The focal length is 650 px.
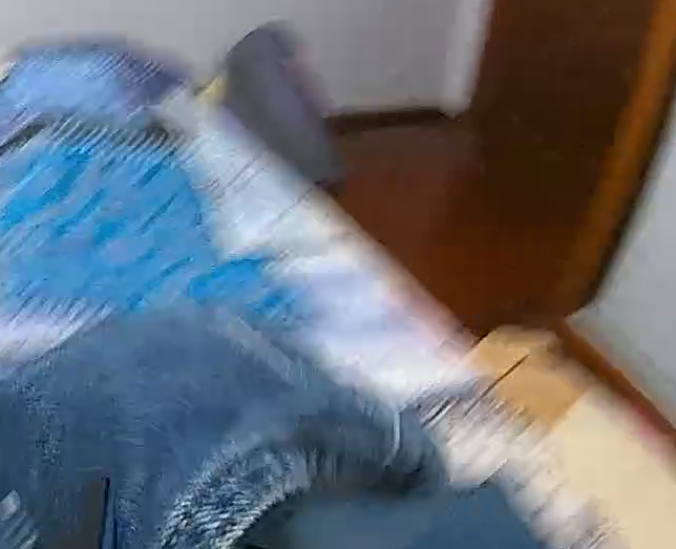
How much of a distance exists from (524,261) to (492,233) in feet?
0.430

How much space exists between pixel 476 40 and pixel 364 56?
0.448m

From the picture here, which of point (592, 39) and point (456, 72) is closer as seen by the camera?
point (592, 39)

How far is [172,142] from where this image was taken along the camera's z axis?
2.098 feet

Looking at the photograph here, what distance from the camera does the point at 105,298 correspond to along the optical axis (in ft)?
1.373

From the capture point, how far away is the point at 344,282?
1.876ft

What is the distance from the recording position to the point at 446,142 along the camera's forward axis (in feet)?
7.202

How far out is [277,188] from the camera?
2.218ft

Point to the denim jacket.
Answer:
[214,542]

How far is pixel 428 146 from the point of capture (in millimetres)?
2136

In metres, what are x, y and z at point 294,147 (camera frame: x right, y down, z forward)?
(-0.098, -0.307, 1.548)

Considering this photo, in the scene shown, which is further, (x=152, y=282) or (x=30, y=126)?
(x=30, y=126)

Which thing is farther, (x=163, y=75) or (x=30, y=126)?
(x=163, y=75)

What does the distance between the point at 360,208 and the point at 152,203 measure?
1148 millimetres

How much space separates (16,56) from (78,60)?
7.6 centimetres

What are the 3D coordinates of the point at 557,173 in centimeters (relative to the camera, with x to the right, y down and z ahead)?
(72.1, -32.6, 198.6)

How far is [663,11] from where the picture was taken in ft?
3.209

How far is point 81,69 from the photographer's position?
2.208 feet
